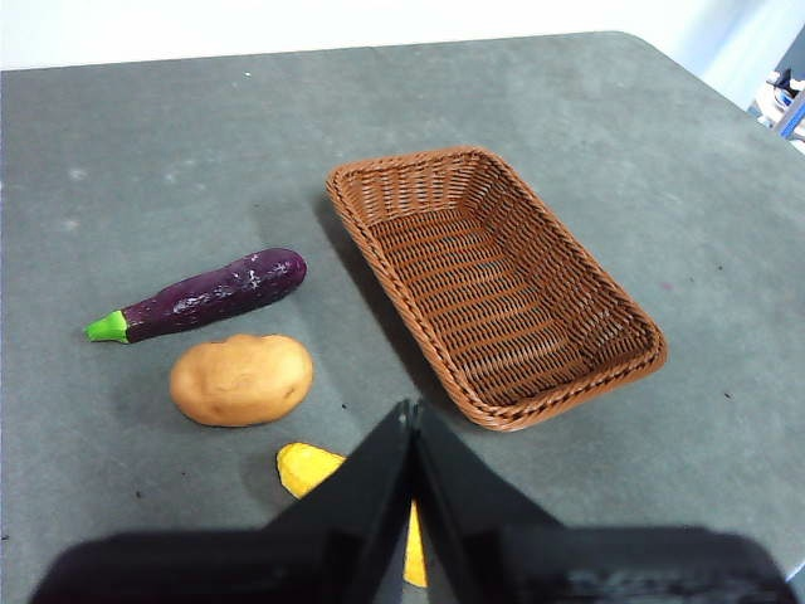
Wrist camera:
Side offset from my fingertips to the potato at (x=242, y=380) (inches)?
To line the gripper up with the potato at (x=242, y=380), it needs to move 4.3 inches to the left.
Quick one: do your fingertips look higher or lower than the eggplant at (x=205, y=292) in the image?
In the image, the fingertips appear lower than the eggplant at (x=205, y=292).
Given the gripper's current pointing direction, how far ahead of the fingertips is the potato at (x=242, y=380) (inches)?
The fingertips would draw even with the potato at (x=242, y=380) after a forward move of 8.4 inches.
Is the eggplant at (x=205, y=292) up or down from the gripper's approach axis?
To aim directly at the eggplant at (x=205, y=292), the end effector must shift, in its own frame, down.
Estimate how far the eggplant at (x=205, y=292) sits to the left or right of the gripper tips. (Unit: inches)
Seen from the wrist camera, the eggplant at (x=205, y=292) is offset from the fingertips by 6.2 inches to the left.
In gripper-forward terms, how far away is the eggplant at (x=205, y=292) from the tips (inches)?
For the fingertips to be even with the eggplant at (x=205, y=292), the arm must advance 11.8 inches.
